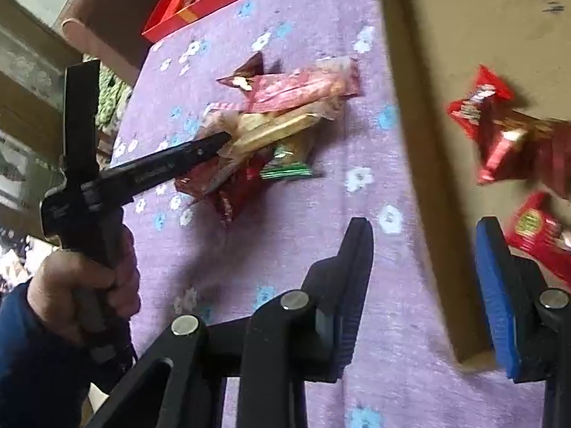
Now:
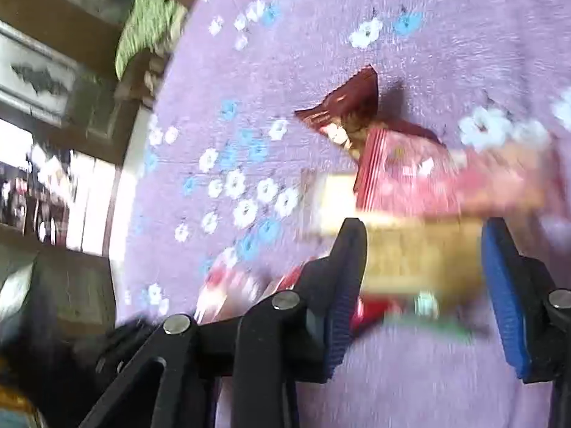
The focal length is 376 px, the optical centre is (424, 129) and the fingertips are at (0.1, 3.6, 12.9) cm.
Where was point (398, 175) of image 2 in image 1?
[268, 91]
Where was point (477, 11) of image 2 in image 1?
[320, 12]
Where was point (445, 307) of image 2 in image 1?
[293, 153]
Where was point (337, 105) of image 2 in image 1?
[240, 69]
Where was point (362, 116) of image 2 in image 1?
[253, 73]
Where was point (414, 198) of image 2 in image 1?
[276, 101]
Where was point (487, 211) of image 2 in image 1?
[313, 99]
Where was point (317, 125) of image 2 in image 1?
[228, 82]
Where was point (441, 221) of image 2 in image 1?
[290, 110]
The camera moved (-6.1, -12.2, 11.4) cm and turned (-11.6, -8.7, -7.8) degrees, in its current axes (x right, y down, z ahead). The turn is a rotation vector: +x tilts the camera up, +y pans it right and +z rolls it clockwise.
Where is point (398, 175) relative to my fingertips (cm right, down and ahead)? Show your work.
Match in image 1: (268, 91)
Lens distortion: small
Without the rotation = (268, 91) rotated by (11.6, 8.7, 7.8) degrees = (337, -2)
Shift in y = -2 - 175 = -177 px
Pixels from centre = -2 - 129 = -131 px
Depth = (focal length * move down - pixels from centre * move ahead) / shift = (376 * (-12.2) - (-131) * 11.4) / (-177) = (-4587.2 - (-1493.4)) / (-177) = -3093.8 / (-177) = 17.5 cm
Right of the camera = (x - centre x) * depth / focal length = (398 - 424) * 17.5 / 376 = -1.2 cm
Down from the camera = (y - centre y) * depth / focal length = (175 - 129) * 17.5 / 376 = 2.1 cm
Offset = (right, down, depth) - fingertips = (-1.2, 2.1, 17.5) - (0.1, 3.6, 12.9) = (-1.3, -1.5, 4.6) cm
Between the fingers? no
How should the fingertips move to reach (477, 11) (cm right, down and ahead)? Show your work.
Match in image 1: (320, 12)
Lens distortion: too large to triangulate
Depth ~ 21.0 cm
Right of the camera ~ 3.1 cm
Down from the camera ~ -6.8 cm
Offset = (right, down, depth) - fingertips = (3.1, -6.8, 21.0) - (0.1, 3.6, 12.9) = (3.0, -10.4, 8.1) cm
Between the fingers? no
